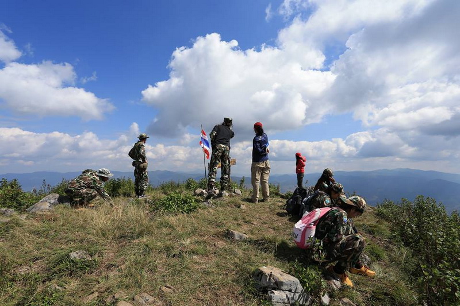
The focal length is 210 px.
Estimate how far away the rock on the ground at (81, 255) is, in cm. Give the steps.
Edge pixels: (69, 257), (91, 256)
Actual size ≈ 37.8 cm
Apparent size = √((91 - 69)² + (257 - 256)²) = 22 px
Distance from the camera = focal length · actual size / apparent size = 210 · 37.8 / 22 = 360.8 cm
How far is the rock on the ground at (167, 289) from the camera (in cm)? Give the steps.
Edge pixels: (160, 288), (174, 288)
Actual size ≈ 21.3 cm
Apparent size = 174 - 160 = 14 px
Distance from the camera = focal length · actual size / apparent size = 210 · 21.3 / 14 = 319.5 cm
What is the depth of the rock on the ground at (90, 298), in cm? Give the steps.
Edge pixels: (83, 302), (98, 293)
Actual size ≈ 24.3 cm
Apparent size = √((98 - 83)² + (302 - 293)²) = 17 px
Distance from the camera = focal length · actual size / apparent size = 210 · 24.3 / 17 = 300.2 cm
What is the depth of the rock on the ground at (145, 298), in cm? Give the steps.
Edge pixels: (133, 299), (155, 299)
Actual size ≈ 30.0 cm
Apparent size = 155 - 133 = 22 px
Distance from the camera = focal length · actual size / apparent size = 210 · 30.0 / 22 = 286.4 cm
